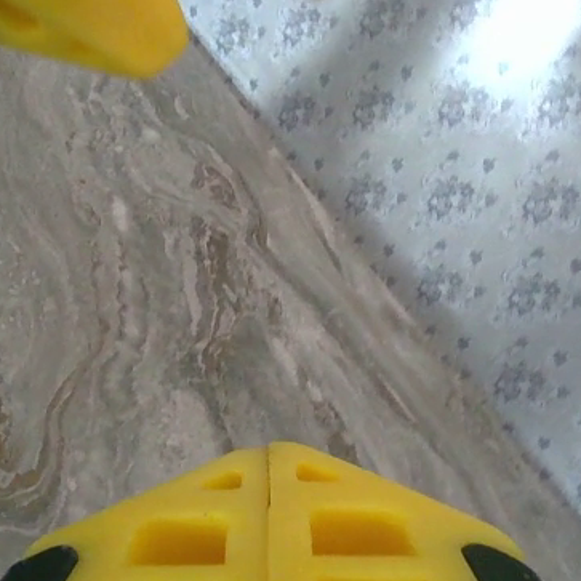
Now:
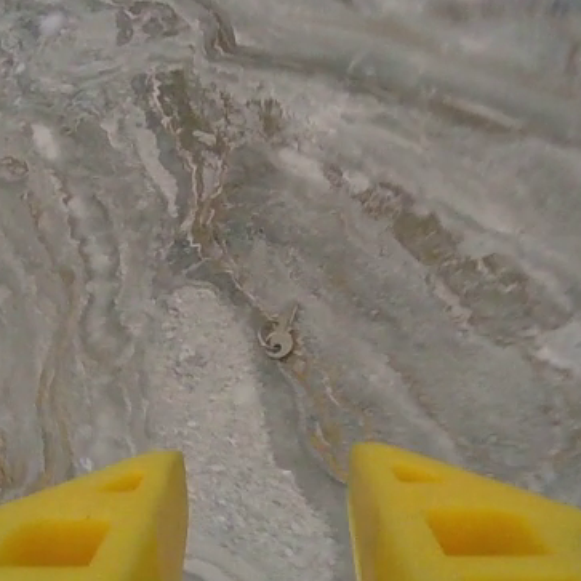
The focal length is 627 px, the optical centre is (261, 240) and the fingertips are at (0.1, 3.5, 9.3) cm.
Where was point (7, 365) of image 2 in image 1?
[33, 363]
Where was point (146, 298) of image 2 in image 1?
[156, 381]
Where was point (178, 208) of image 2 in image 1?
[197, 330]
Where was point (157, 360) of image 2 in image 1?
[150, 434]
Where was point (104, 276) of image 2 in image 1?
[131, 343]
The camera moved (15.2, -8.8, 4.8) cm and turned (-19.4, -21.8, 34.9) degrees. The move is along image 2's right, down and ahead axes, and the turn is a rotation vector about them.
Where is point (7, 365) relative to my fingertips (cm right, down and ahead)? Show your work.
Same point in image 1: (33, 363)
Lens distortion: small
Corrected for the turn = (33, 363) rotated by (19.4, 21.8, -34.9) degrees = (313, 190)
Parallax in x = 313 - 7 = 306 px
Pixels from centre = 313 - 261 = 52 px
Depth = (focal length * move right - pixels from centre * move ahead) / parallax = (627 * 15.2 - 52 * 4.8) / 306 = (9530.4 - 249.6) / 306 = 9280.8 / 306 = 30.3 cm
Right of the camera = (x - centre x) * depth / focal length = (7 - 261) * 30.3 / 627 = -12.3 cm
Down from the camera = (y - centre y) * depth / focal length = (365 - 240) * 30.3 / 627 = 6.0 cm
Offset = (right, down, depth) - fingertips = (-12.3, 6.0, 30.3) - (0.1, 3.5, 9.3) = (-12.4, 2.5, 21.0) cm
Between the fingers? no
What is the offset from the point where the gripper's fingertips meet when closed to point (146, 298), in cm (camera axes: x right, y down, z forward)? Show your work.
Same point in image 1: (156, 381)
Lens distortion: small
Corrected for the turn = (156, 381) rotated by (19.4, 21.8, -34.9) degrees = (421, 139)
Parallax in x = 421 - 146 = 275 px
Pixels from centre = 421 - 261 = 160 px
Depth = (focal length * move right - pixels from centre * move ahead) / parallax = (627 * 15.2 - 160 * 4.8) / 275 = (9530.4 - 768) / 275 = 8762.4 / 275 = 31.9 cm
Right of the camera = (x - centre x) * depth / focal length = (146 - 261) * 31.9 / 627 = -5.9 cm
Down from the camera = (y - centre y) * depth / focal length = (298 - 240) * 31.9 / 627 = 3.0 cm
Offset = (right, down, depth) - fingertips = (-5.9, 3.0, 31.9) - (0.1, 3.5, 9.3) = (-6.0, -0.5, 22.6) cm
Between the fingers? no
